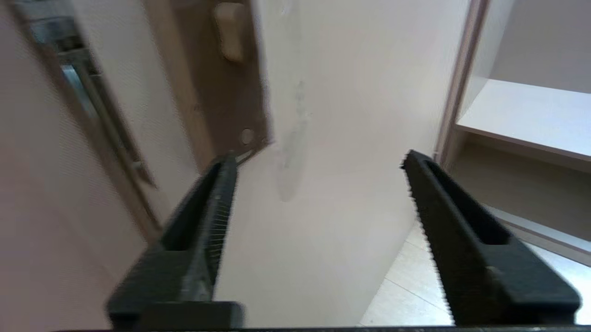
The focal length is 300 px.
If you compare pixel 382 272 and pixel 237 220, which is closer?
pixel 237 220

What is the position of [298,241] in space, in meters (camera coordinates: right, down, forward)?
(0.003, 0.102, 0.431)

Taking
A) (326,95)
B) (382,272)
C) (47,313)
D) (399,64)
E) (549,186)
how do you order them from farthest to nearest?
(549,186)
(382,272)
(399,64)
(326,95)
(47,313)

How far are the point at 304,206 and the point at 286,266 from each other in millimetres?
89

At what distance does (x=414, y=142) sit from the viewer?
2.661 ft

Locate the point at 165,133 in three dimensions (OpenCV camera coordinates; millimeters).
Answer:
(-87, -25, 202)

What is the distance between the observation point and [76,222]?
0.717ft

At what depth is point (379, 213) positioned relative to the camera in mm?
739

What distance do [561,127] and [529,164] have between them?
1.443 ft

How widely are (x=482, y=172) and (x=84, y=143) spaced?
155.7 centimetres

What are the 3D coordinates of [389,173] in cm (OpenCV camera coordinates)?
(21.6, 0.7, 70.5)

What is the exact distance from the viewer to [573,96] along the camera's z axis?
1.163 meters

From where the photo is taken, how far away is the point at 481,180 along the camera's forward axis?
53.68 inches

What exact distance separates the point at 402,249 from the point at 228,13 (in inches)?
47.82

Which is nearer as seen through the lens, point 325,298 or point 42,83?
point 42,83

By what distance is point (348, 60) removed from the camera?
15.62 inches

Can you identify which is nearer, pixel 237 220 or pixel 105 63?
pixel 105 63

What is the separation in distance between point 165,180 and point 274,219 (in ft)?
0.548

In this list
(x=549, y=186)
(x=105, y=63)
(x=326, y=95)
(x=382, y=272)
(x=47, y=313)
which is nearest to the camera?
(x=105, y=63)

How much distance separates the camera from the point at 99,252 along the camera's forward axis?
0.238 meters

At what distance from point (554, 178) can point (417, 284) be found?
0.831 metres

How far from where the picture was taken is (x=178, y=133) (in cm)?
20.9

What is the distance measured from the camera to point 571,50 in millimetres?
1126
